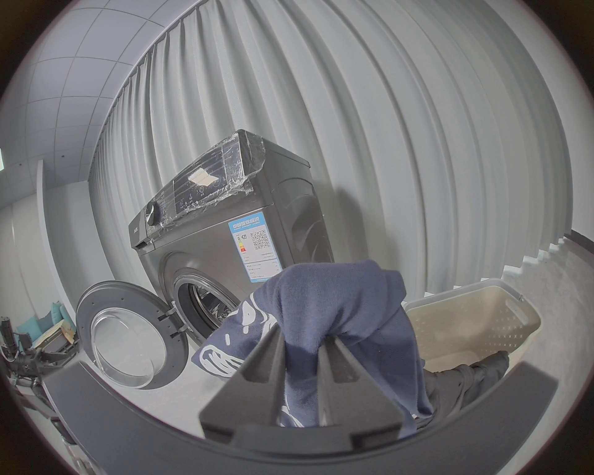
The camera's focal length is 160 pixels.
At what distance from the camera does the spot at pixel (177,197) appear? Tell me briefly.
Approximately 266 mm.
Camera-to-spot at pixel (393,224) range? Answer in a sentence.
The depth is 711 mm.
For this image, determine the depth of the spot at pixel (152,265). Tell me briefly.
406 mm, roughly.
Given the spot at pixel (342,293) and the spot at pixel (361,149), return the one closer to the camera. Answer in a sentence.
The spot at pixel (342,293) is nearer.
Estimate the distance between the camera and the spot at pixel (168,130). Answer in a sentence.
It's roughly 803 mm from the lens.
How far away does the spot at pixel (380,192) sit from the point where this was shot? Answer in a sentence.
It's 705 mm away.
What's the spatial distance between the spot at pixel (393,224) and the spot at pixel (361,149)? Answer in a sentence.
I get 384 mm.
